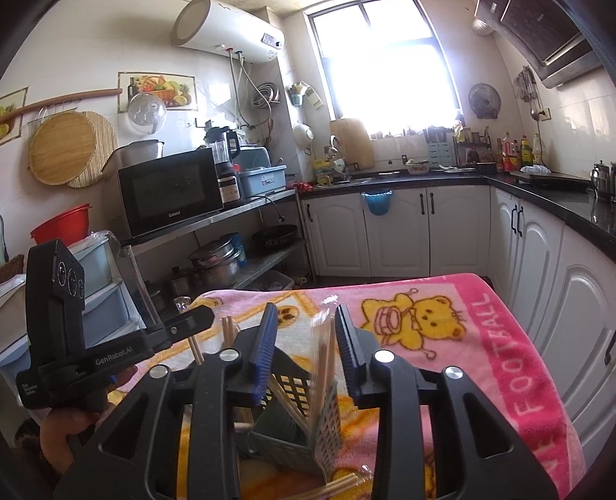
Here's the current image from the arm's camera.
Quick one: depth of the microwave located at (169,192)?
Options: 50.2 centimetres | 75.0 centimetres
75.0 centimetres
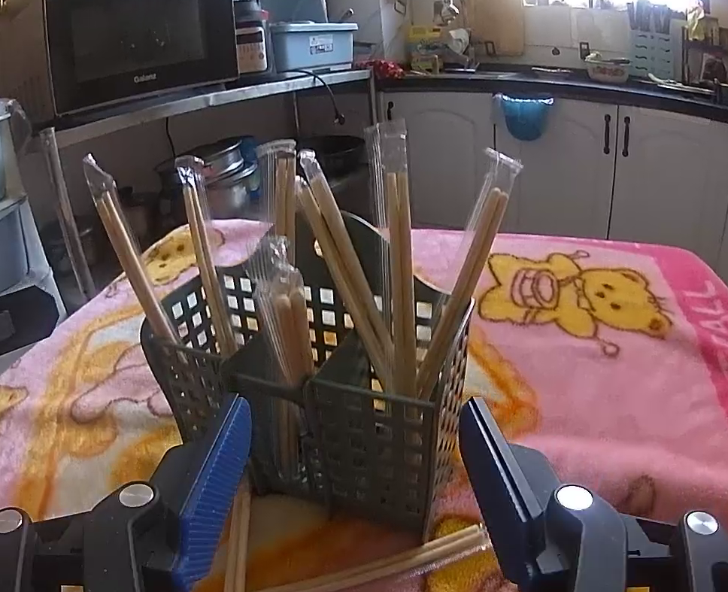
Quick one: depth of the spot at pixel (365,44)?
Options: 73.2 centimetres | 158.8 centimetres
158.8 centimetres
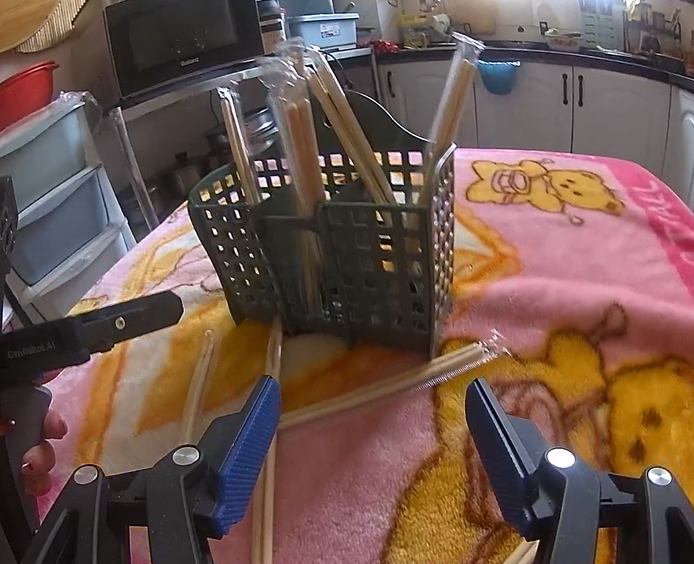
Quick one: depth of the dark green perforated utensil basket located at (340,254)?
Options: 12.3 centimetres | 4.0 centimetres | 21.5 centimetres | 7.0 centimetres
21.5 centimetres
